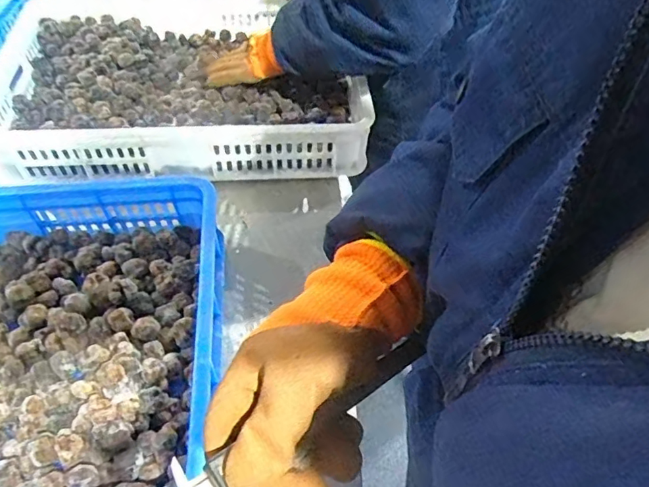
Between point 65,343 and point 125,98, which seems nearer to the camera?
point 65,343

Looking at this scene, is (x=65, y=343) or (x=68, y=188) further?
(x=68, y=188)

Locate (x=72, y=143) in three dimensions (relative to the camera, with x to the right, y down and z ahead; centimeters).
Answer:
(-35.8, -14.1, 71.7)

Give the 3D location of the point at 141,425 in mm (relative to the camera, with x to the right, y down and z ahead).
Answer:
(-195, 194, 522)

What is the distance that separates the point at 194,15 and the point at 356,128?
0.466 metres

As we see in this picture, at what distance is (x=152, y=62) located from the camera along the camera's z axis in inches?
36.18

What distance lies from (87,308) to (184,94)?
448 millimetres

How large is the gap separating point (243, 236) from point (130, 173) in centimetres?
21.1

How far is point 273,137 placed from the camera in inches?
29.59

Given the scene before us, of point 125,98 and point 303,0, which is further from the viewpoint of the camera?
point 125,98

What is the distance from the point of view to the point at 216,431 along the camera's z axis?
276mm

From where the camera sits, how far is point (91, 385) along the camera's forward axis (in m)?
0.531

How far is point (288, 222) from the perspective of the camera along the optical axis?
2.486 ft

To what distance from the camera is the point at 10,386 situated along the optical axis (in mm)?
526

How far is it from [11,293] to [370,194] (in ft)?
1.615

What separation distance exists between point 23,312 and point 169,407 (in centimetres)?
22.6

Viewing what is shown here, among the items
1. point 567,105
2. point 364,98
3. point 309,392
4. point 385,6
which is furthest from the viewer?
point 364,98

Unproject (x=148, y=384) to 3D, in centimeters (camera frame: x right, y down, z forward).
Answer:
(-19.4, 15.6, 54.3)

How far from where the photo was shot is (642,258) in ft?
0.563

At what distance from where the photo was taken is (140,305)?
2.012ft

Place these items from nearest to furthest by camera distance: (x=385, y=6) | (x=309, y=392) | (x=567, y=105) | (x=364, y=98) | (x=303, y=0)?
(x=567, y=105) → (x=309, y=392) → (x=385, y=6) → (x=303, y=0) → (x=364, y=98)

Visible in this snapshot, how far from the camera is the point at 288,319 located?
28.8 centimetres

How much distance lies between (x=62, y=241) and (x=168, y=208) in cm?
14.7
